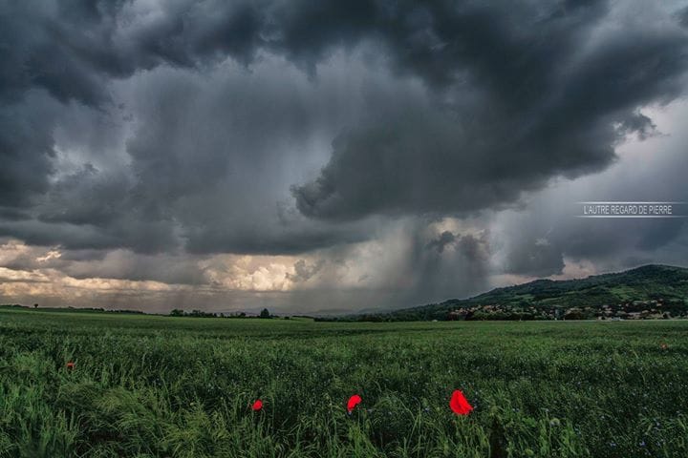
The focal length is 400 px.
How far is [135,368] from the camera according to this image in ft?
24.3

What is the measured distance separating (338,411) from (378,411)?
48 centimetres

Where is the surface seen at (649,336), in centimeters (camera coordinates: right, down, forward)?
(1510, 532, 2000)

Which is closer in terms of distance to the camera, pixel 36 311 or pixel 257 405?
pixel 257 405

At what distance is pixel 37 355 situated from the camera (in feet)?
27.1

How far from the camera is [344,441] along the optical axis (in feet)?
14.1

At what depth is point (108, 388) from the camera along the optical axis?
20.0ft

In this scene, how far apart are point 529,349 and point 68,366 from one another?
11884 mm

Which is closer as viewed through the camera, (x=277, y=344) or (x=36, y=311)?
(x=277, y=344)

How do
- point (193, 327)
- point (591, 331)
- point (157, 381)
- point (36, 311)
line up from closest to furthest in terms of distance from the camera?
point (157, 381) < point (591, 331) < point (193, 327) < point (36, 311)

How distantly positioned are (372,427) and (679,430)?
120 inches

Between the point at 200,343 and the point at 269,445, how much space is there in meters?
9.34

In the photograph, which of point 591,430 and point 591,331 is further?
point 591,331

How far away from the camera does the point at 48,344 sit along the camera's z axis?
392 inches

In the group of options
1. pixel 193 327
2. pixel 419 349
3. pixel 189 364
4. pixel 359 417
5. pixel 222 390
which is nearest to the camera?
pixel 359 417

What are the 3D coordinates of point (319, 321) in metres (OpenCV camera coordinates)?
(-4.47, 16.93, 74.25)

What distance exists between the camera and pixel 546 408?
175 inches

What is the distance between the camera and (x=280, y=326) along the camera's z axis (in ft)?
143

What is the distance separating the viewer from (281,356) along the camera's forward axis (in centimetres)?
925

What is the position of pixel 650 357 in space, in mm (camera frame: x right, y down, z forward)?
(7610, 3194, 10047)

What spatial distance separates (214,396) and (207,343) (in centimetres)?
768

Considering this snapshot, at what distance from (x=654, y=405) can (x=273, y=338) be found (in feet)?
68.5

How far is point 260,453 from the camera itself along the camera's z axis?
3975 millimetres
